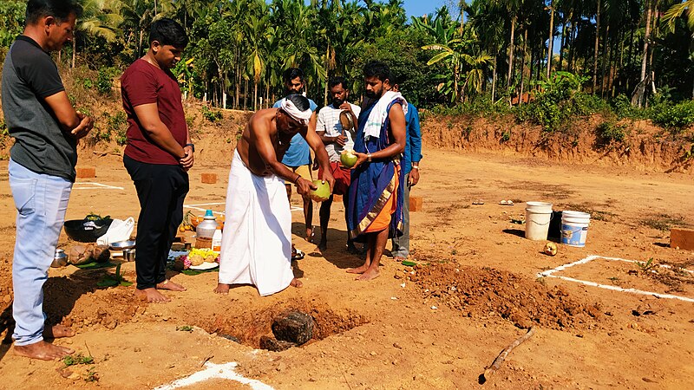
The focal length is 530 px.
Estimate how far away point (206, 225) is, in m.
6.262
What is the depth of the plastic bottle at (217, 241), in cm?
600.4
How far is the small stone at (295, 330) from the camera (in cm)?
413.3
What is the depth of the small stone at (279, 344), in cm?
401.2
